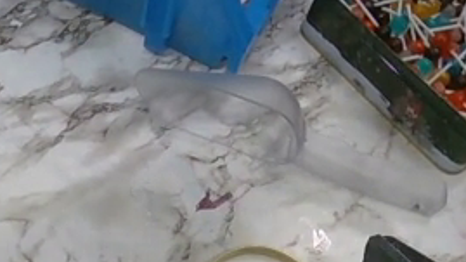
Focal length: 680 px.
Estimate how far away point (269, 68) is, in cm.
52.3
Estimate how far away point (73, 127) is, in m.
0.473
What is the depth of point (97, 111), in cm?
48.1
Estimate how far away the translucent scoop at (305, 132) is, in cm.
50.2
